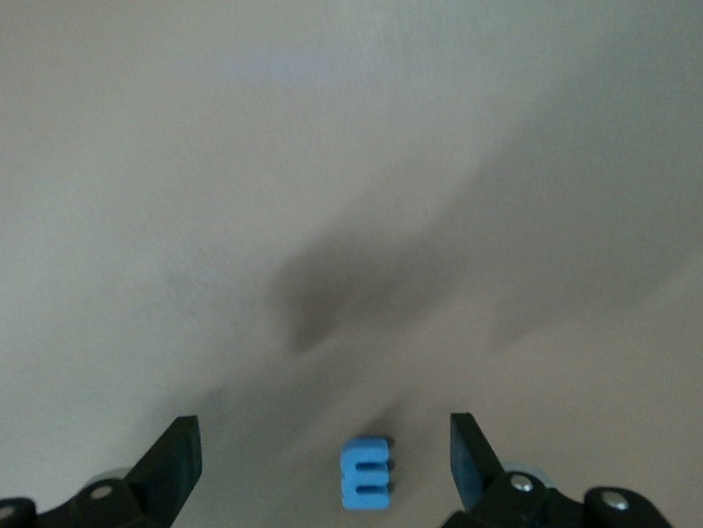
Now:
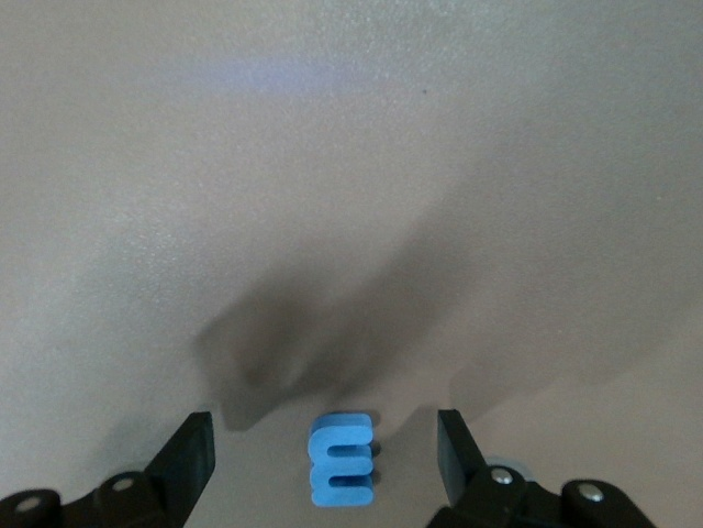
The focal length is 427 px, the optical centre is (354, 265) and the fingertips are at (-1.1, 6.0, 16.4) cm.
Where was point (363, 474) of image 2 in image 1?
[381, 485]
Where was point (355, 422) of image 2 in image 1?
[375, 445]
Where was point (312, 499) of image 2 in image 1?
[343, 504]
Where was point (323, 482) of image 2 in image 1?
[351, 490]
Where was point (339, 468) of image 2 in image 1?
[364, 479]
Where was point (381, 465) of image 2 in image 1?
[396, 476]
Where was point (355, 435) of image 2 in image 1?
[375, 454]
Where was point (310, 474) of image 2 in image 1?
[341, 484]
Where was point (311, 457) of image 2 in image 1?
[342, 471]
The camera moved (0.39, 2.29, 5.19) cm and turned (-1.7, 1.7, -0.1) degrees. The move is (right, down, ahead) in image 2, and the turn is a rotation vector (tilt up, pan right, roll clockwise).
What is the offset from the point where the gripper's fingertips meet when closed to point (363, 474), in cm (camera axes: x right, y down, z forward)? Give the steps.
In image 1: (381, 485)
Lens distortion: small
With the camera's turn undone = (381, 485) rotated by (1.7, -1.7, 0.1) degrees = (368, 469)
Disparity in x = 368 − 363 = 5 px, too small to triangulate
Estimated depth ≈ 15.6 cm
Right of the camera = (x − centre x) × depth ÷ focal length = (363 − 354) × 15.6 ÷ 427 = 0.3 cm
Down from the camera = (y − centre y) × depth ÷ focal length = (474 − 265) × 15.6 ÷ 427 = 7.6 cm
From the fingertips = (right, down, depth) − fingertips = (0.3, 7.6, 15.6) − (-1.1, 6.0, 16.4) = (1.4, 1.6, -0.8) cm
Between the fingers? maybe
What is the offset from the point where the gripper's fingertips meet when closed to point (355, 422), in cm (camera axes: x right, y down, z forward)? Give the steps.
In image 1: (375, 445)
Lens distortion: small
With the camera's turn undone = (375, 445) rotated by (1.7, -1.7, 0.1) degrees = (362, 430)
Disparity in y = 430 − 422 = 8 px, too small to triangulate
Estimated depth ≈ 15.6 cm
Right of the camera = (x − centre x) × depth ÷ focal length = (355 − 354) × 15.6 ÷ 427 = 0.0 cm
Down from the camera = (y − centre y) × depth ÷ focal length = (422 − 265) × 15.6 ÷ 427 = 5.7 cm
From the fingertips = (right, down, depth) − fingertips = (0.0, 5.7, 15.6) − (-1.1, 6.0, 16.4) = (1.1, -0.3, -0.8) cm
Between the fingers? yes
